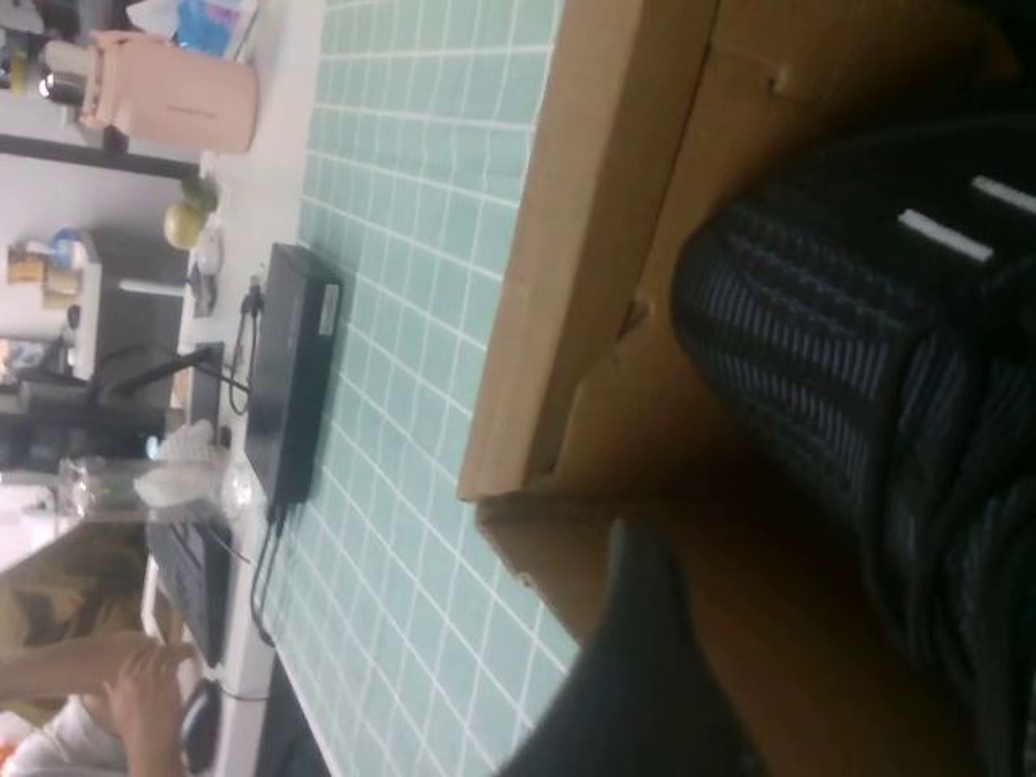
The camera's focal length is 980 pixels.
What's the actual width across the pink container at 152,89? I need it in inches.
about 5 inches
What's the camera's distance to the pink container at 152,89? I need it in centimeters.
about 122 centimeters
